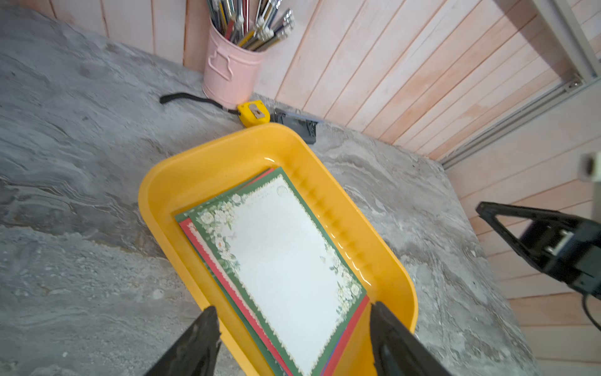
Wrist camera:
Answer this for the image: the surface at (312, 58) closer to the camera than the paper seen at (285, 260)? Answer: no
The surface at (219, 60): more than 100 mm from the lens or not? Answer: yes
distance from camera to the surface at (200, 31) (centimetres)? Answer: 36.7 cm
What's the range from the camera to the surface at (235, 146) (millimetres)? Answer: 300 mm
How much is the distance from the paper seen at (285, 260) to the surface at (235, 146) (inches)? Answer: 6.7 in
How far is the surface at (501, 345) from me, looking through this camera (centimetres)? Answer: 46.2 cm
